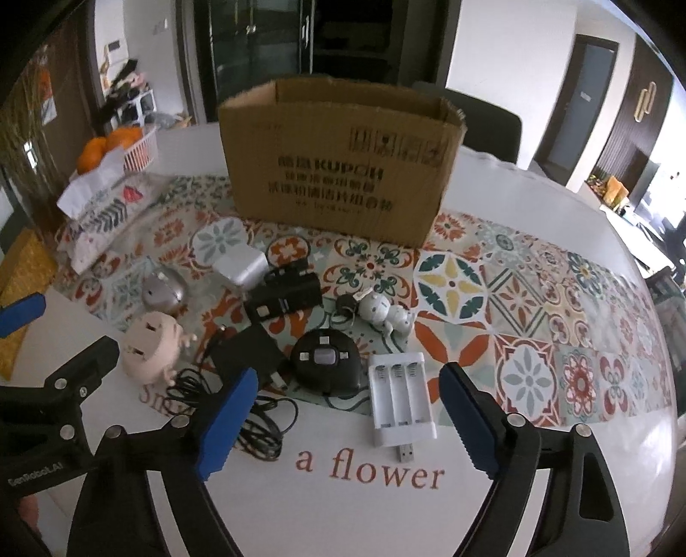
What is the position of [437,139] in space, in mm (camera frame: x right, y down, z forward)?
(74, -127, 179)

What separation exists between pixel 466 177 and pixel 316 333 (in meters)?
0.408

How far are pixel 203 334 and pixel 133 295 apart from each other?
0.124 m

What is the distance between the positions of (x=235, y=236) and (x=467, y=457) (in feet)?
1.107

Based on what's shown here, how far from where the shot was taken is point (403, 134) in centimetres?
18.4

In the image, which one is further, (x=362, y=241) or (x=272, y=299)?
(x=362, y=241)

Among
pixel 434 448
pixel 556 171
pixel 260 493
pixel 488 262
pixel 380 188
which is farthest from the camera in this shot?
pixel 556 171

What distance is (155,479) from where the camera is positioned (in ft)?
0.457

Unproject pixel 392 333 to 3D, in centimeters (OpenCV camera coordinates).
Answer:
(4.2, 3.5, 23.7)

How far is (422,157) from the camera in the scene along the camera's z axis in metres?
0.196

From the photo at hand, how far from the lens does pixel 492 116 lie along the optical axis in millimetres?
556

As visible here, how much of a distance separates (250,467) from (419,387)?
15.0 centimetres

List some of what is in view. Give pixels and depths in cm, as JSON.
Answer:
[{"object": "white battery charger", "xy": [401, 399], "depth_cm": 19.7}, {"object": "table runner", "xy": [536, 309], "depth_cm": 26.2}]

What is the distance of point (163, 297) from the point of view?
213mm

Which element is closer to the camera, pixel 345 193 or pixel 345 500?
pixel 345 500

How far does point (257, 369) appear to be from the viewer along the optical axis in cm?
18.2

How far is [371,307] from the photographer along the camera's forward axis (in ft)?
0.725

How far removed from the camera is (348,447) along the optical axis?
0.179 meters
